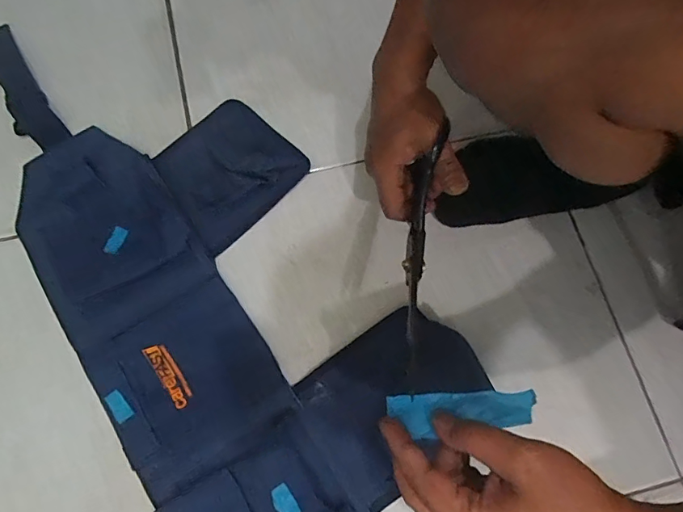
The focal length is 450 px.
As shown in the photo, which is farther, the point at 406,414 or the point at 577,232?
the point at 577,232

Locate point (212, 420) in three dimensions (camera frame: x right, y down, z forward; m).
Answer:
(-0.127, 0.160, 0.437)

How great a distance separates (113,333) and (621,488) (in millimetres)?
517

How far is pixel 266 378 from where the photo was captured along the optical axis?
0.45 metres

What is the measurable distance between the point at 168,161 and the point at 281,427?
1.012 feet

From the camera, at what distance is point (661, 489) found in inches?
17.35

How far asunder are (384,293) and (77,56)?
1.443 ft

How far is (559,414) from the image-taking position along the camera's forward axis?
45.0cm

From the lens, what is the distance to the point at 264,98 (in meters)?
0.54

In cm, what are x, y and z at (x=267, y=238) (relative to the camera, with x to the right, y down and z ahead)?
(-8.2, -1.9, 49.5)

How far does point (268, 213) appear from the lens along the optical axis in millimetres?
504

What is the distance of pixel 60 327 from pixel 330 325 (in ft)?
0.92

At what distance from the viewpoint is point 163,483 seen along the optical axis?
1.370ft

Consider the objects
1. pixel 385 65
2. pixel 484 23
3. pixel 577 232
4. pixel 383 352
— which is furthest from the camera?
pixel 577 232

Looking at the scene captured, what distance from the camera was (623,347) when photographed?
1.559ft

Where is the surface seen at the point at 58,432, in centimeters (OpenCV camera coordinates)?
(-27.0, 16.9, 42.4)

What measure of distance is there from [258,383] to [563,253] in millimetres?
357

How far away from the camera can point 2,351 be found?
454 millimetres

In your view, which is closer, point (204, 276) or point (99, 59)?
point (204, 276)

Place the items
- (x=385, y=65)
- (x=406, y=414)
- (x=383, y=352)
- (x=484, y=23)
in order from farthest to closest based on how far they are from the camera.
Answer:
(x=383, y=352) > (x=385, y=65) > (x=406, y=414) > (x=484, y=23)

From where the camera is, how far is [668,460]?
445 millimetres

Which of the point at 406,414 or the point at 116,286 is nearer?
the point at 406,414

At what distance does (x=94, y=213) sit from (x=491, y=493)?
45.8 cm
